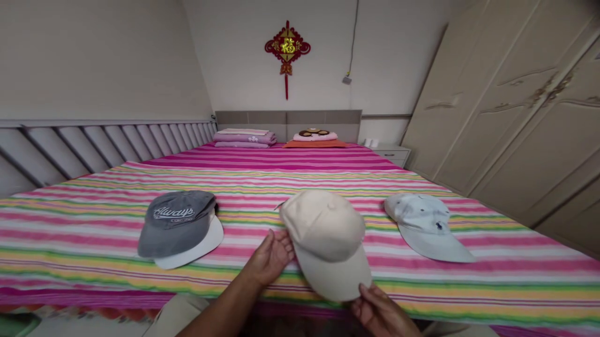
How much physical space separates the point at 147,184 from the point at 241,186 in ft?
1.80

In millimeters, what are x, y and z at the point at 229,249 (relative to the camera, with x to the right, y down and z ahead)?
(-177, 293, 411)

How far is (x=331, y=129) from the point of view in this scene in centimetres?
205.1

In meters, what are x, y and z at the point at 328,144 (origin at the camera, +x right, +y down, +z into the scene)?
(0.405, -0.398, 1.694)

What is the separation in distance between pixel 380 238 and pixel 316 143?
4.721 feet

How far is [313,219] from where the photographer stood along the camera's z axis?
27.7 cm

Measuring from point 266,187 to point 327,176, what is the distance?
14.93 inches

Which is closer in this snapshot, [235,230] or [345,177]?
[235,230]

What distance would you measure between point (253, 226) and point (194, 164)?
0.92 metres

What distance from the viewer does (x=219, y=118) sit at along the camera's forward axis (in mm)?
2180

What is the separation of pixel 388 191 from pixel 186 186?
1.02 metres

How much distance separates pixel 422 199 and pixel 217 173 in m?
1.00

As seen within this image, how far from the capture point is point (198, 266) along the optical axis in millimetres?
373

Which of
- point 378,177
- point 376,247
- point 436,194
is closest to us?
point 376,247

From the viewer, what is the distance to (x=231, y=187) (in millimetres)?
753

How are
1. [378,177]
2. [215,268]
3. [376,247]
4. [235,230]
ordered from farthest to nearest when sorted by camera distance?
[378,177] → [235,230] → [376,247] → [215,268]

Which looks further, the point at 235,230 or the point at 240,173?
the point at 240,173

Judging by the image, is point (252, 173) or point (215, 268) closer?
point (215, 268)

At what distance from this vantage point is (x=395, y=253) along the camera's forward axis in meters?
0.39

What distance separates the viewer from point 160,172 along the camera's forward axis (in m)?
0.98

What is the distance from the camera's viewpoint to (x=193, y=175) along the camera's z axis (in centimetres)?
92.4

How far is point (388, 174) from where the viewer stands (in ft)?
3.05

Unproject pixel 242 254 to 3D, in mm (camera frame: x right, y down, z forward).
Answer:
(-138, 303, 397)
